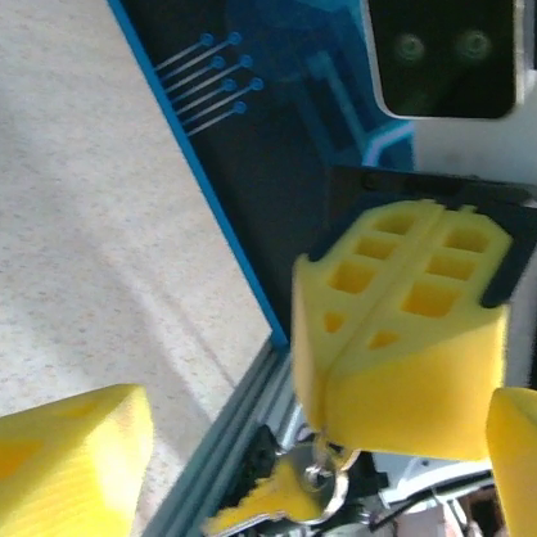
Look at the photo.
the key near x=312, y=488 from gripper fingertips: 0.6 in
